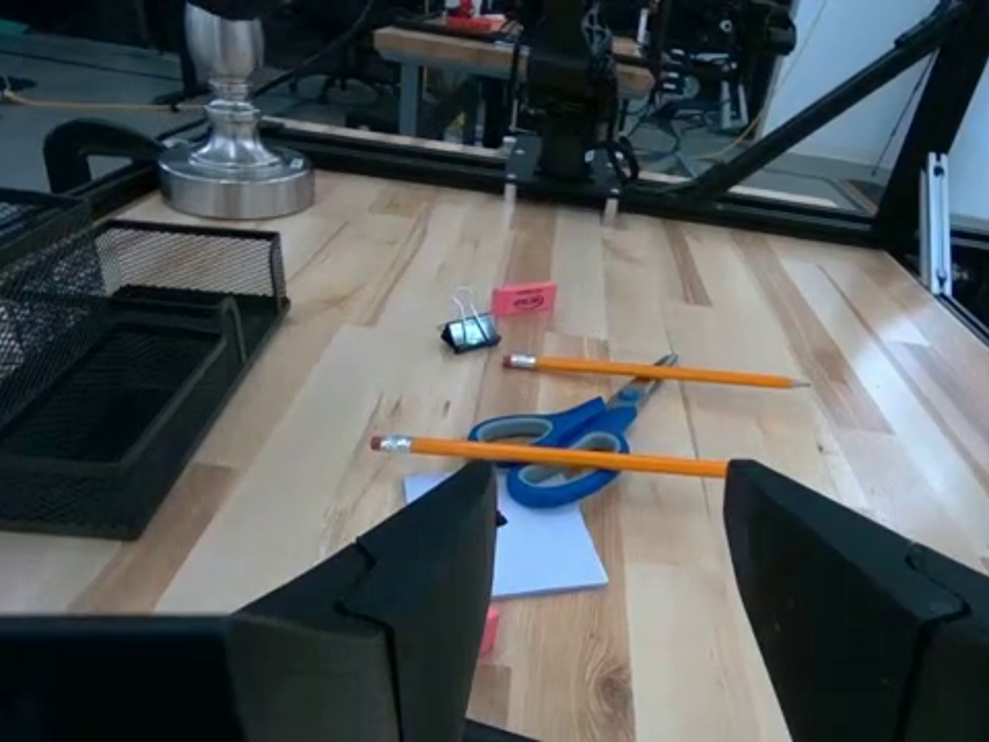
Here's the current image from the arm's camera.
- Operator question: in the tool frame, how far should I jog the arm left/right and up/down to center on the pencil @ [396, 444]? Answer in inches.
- The sideways and vertical offset from the gripper's axis to the pencil @ [396, 444] is 3.4 inches to the left and 3.3 inches down.
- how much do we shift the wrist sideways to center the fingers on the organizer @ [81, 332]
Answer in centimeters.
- From here, 23.3 centimeters to the left.
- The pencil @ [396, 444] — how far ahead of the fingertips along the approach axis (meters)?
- 0.193 meters.
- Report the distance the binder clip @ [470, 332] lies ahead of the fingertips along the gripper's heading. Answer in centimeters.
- The binder clip @ [470, 332] is 31.6 centimeters ahead.
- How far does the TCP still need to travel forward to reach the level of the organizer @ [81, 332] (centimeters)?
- The organizer @ [81, 332]: 20.2 centimeters.
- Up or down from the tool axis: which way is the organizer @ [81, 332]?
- In the end effector's frame, pointing straight at the organizer @ [81, 332] requires the gripper to move down.
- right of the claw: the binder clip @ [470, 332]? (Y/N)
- N.
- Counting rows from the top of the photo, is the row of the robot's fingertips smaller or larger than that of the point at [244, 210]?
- The row number is larger for the robot's fingertips.
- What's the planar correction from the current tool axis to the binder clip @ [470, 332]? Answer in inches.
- You'd move 2.6 inches to the left and 2.5 inches down.
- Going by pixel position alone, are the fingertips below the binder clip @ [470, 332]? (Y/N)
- Y.
